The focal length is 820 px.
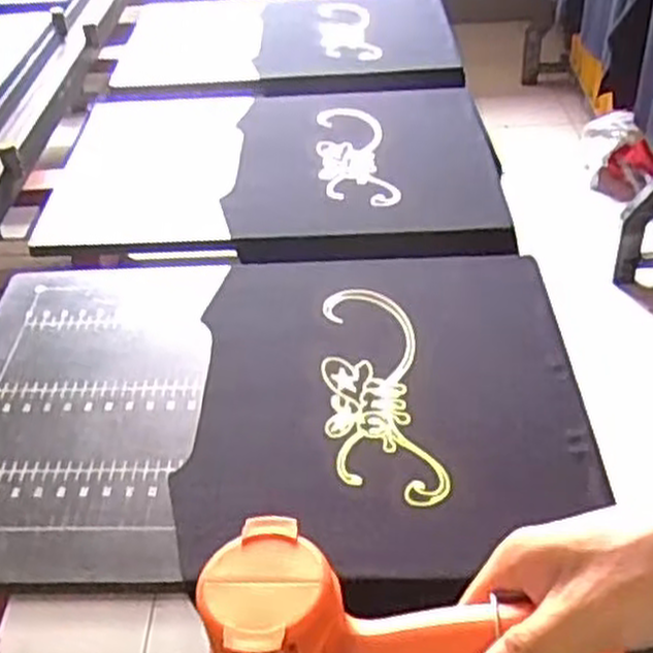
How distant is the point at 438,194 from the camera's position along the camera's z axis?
1.110 metres

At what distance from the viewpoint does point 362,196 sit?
1.082 m

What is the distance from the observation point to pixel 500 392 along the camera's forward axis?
2.573ft

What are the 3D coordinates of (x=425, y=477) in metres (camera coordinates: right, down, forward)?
(0.084, 0.128, 0.709)

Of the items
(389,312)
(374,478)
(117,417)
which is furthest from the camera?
(389,312)

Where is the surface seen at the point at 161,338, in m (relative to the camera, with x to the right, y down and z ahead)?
(-0.173, 0.013, 0.852)

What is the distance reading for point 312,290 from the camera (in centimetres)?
91.6

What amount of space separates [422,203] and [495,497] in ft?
1.654

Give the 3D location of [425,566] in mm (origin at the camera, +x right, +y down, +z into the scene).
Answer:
(75, 182, 634)

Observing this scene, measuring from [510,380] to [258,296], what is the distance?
0.290 meters

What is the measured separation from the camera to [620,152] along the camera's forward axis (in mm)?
2686

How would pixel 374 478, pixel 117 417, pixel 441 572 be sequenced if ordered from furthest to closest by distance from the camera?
pixel 117 417
pixel 374 478
pixel 441 572

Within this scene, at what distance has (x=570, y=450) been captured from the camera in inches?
28.53

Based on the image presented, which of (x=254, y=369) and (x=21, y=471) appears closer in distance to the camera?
(x=21, y=471)

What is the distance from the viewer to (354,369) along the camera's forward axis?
0.812 m

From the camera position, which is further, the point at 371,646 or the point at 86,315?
the point at 86,315

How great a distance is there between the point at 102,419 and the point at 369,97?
0.774m

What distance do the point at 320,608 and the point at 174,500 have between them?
0.349 m

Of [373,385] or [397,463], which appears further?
[373,385]

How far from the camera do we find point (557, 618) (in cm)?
34.4

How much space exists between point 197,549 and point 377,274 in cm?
39.9

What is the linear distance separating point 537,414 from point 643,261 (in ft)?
5.895

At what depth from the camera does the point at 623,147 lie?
2.688 m
